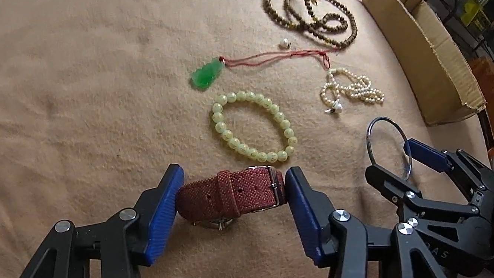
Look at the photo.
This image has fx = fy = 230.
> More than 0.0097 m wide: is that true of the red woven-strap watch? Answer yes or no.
Yes
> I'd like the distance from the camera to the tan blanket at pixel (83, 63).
Roughly 0.163 m.
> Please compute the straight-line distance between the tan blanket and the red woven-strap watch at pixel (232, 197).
Somewhere around 0.165 m.
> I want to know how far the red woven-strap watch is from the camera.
It's roughly 0.090 m from the lens.
